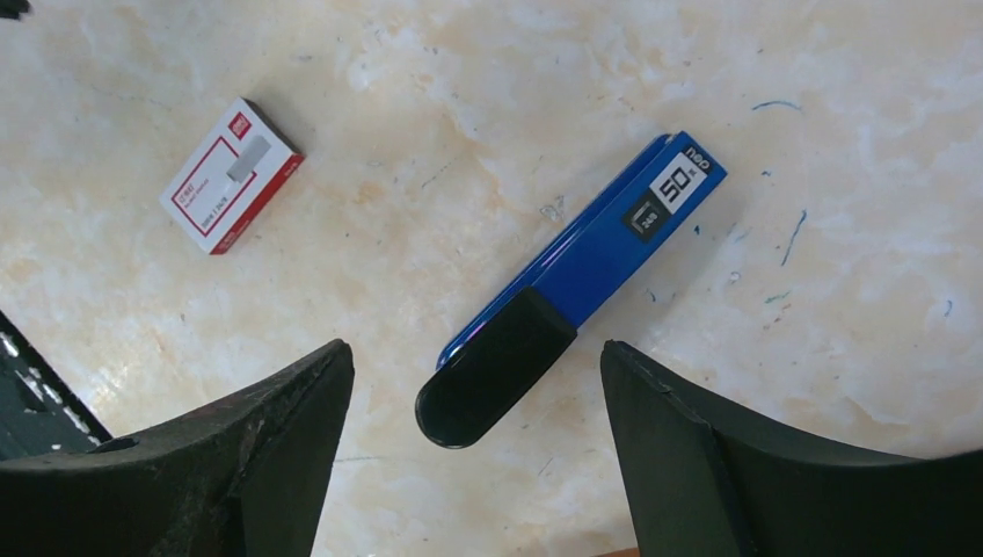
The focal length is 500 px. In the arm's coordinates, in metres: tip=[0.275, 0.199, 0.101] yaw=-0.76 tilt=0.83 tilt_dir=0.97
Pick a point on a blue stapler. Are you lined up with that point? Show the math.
Blue stapler: at (500, 354)
Going straight down, the gripper lands at: (491, 337)
Error right in the picture ≈ 0.003 m
Error up in the picture ≈ -0.006 m
Picture right, in the arm's axes = (cos(yaw), sin(yaw)) = (cos(-0.76), sin(-0.76)) = (0.725, -0.689)
Picture up, in the arm's axes = (-sin(yaw), cos(yaw)) = (0.689, 0.725)
Move = error right × picture right + error up × picture up = 0.003 × (0.725, -0.689) + (-0.006) × (0.689, 0.725) = (-0.002, -0.006) m
New position = tip + move = (0.275, 0.199) + (-0.002, -0.006) = (0.273, 0.193) m
Length of the move = √((-0.002)² + (-0.006)²) = 0.006 m
Lined up (within 0.02 m)? 0.006 < 0.02, so yes
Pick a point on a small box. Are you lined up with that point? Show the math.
Small box: at (244, 161)
Going straight down, the gripper lands at: (491, 337)
Error right in the picture ≈ -0.126 m
Error up in the picture ≈ 0.072 m
Picture right, in the arm's axes = (cos(yaw), sin(yaw)) = (cos(-0.76), sin(-0.76)) = (0.725, -0.689)
Picture up, in the arm's axes = (-sin(yaw), cos(yaw)) = (0.689, 0.725)
Move = error right × picture right + error up × picture up = -0.126 × (0.725, -0.689) + 0.072 × (0.689, 0.725) = (-0.042, 0.139) m
New position = tip + move = (0.275, 0.199) + (-0.042, 0.139) = (0.233, 0.338) m
Length of the move = √((-0.042)² + 0.139²) = 0.145 m
Lined up (within 0.02 m)? 0.145 ≥ 0.02, so no
